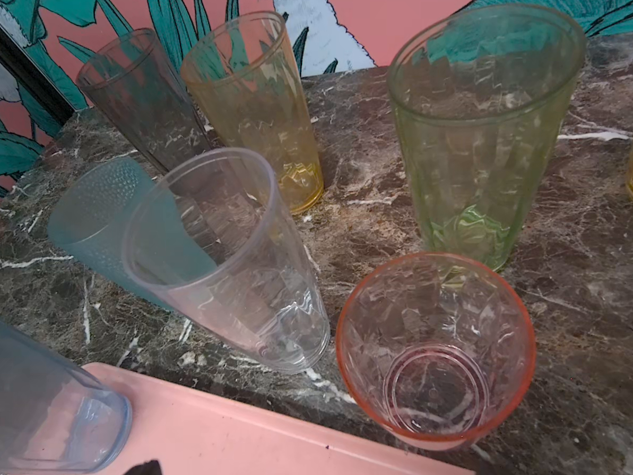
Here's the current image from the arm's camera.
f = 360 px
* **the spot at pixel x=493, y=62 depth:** 20.5 cm.
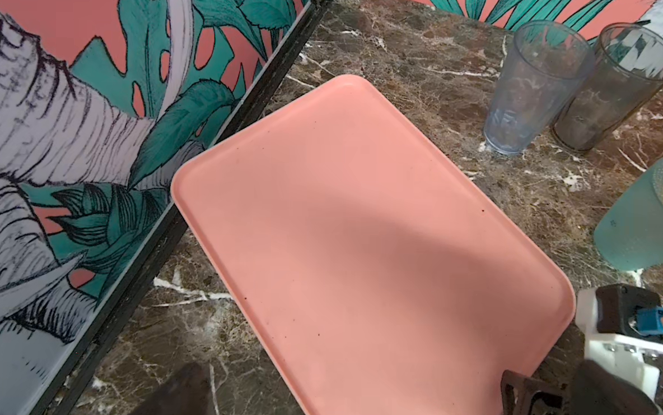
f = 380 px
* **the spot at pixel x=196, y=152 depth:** 50.8 cm.
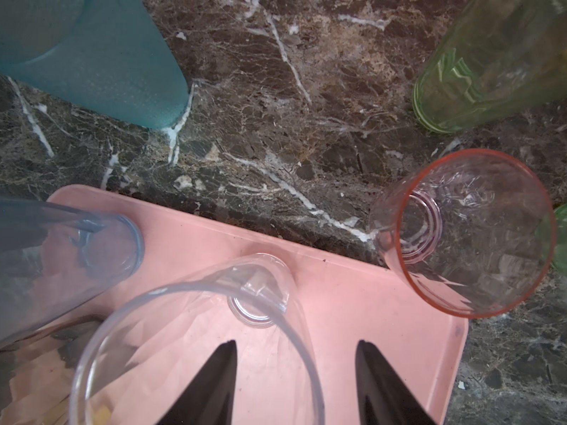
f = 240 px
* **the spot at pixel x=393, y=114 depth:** 21.2 cm.
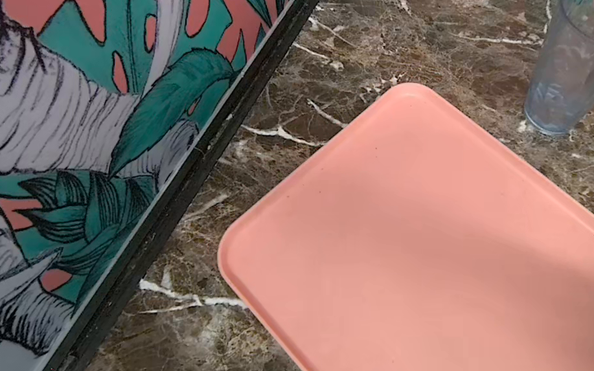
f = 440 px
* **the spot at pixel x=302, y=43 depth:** 51.8 cm.
